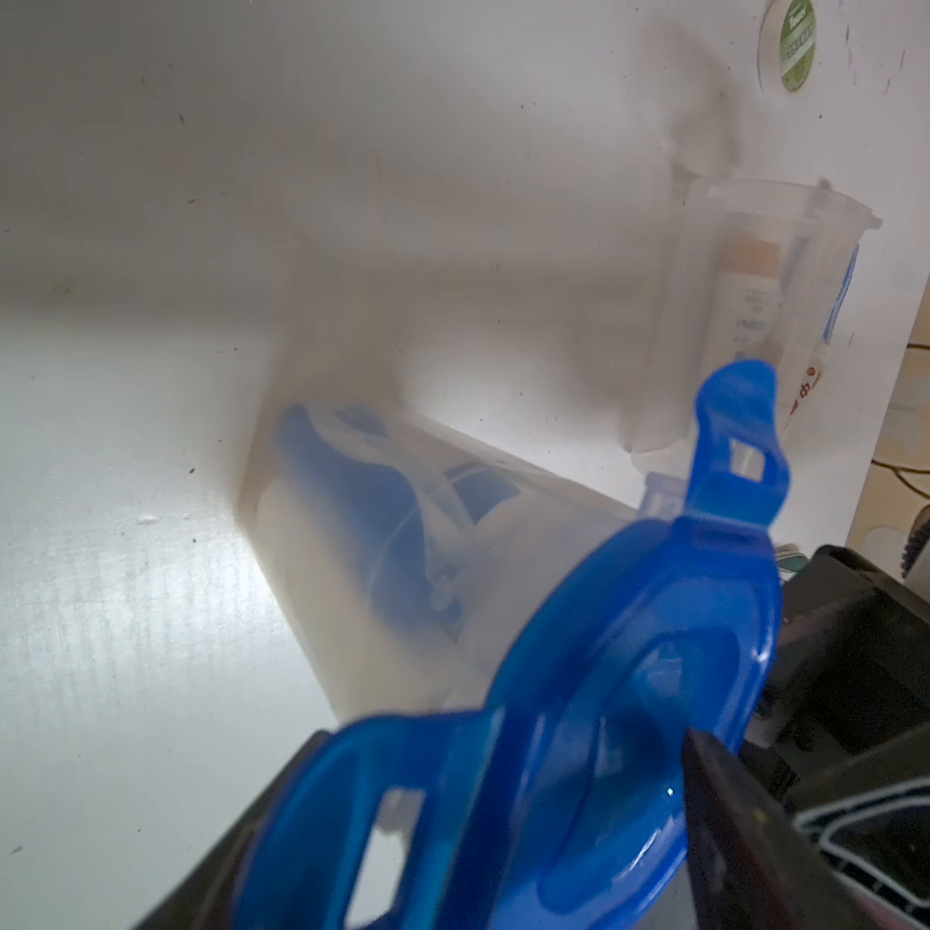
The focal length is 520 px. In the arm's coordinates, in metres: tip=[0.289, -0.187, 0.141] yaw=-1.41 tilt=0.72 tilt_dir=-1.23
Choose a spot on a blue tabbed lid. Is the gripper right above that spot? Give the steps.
Blue tabbed lid: pixel (589, 766)
Going straight down, the gripper lands at: (511, 755)
Error right in the picture ≈ 0.002 m
Error up in the picture ≈ 0.009 m (as if seen from straight overhead; perspective puts the point's pixel below the landing spot)
Picture right, in the arm's axes = (cos(yaw), sin(yaw)) = (cos(-1.41), sin(-1.41)) = (0.160, -0.987)
Picture up, in the arm's axes = (-sin(yaw), cos(yaw)) = (0.987, 0.160)
Move = error right × picture right + error up × picture up = 0.002 × (0.160, -0.987) + 0.009 × (0.987, 0.160) = (0.009, -0.001) m
New position = tip + move = (0.289, -0.187) + (0.009, -0.001) = (0.298, -0.188) m
Length of the move = √(0.009² + (-0.001)²) = 0.009 m
Lined up (within 0.02 m)? 0.009 < 0.02, so yes
